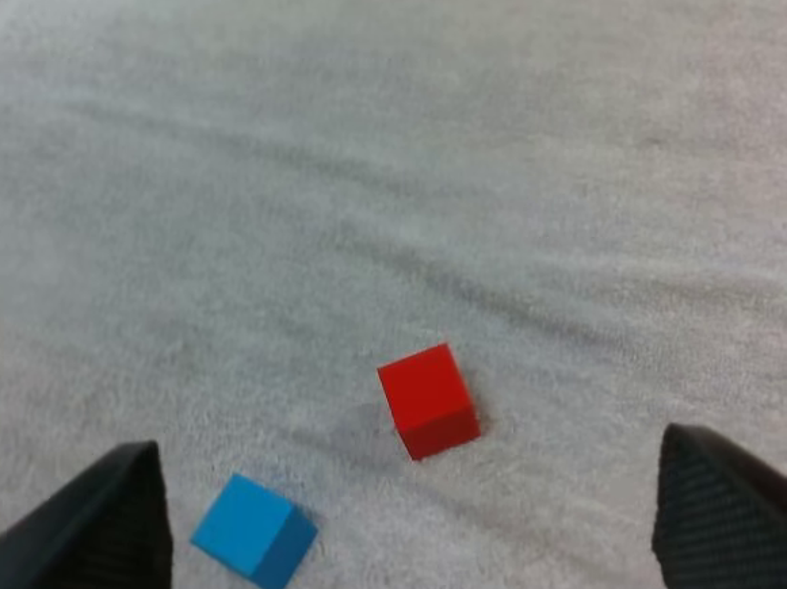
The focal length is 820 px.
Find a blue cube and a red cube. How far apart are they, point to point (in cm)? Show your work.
Blue cube: pixel (253, 534), depth: about 38.3 cm
Red cube: pixel (430, 401), depth: about 40.1 cm
Difference across the image: about 10.2 cm
Depth difference = 40.1 - 38.3 = 1.8 cm
Total distance = sqrt(difference across the image^2 + depth difference^2) = sqrt(10.2^2 + 1.8^2) = 10.4 cm
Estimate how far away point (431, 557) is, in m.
0.397
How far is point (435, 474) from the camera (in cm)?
41.9
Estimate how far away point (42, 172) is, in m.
0.627
